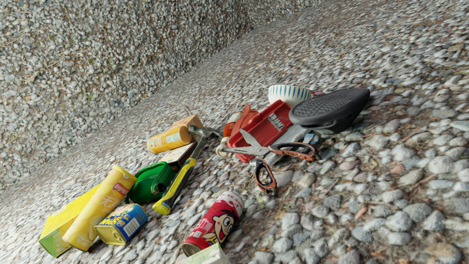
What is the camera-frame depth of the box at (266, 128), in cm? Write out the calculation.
Edges: (223, 151), (284, 101)
True size across the line of sight ≈ 18.8 cm
Size in pixels = √((284 - 223)² + (151 - 101)²) = 79 px
Focal length ≈ 340 px
Depth = focal length · true size / size in pixels = 340 · 18.8 / 79 = 80.9 cm
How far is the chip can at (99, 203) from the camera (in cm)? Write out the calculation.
Edges: (126, 171), (73, 246)
True size across the line of sight ≈ 23.3 cm
Size in pixels = √((126 - 73)² + (246 - 171)²) = 92 px
Depth = focal length · true size / size in pixels = 340 · 23.3 / 92 = 86.1 cm
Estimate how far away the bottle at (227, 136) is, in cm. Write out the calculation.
Edges: (235, 112), (220, 156)
True size across the line of sight ≈ 13.2 cm
Size in pixels = √((235 - 220)² + (156 - 112)²) = 46 px
Depth = focal length · true size / size in pixels = 340 · 13.2 / 46 = 97.6 cm
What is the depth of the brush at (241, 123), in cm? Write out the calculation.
Edges: (254, 109), (227, 146)
True size across the line of sight ≈ 11.8 cm
Size in pixels = √((254 - 227)² + (146 - 109)²) = 46 px
Depth = focal length · true size / size in pixels = 340 · 11.8 / 46 = 87.2 cm
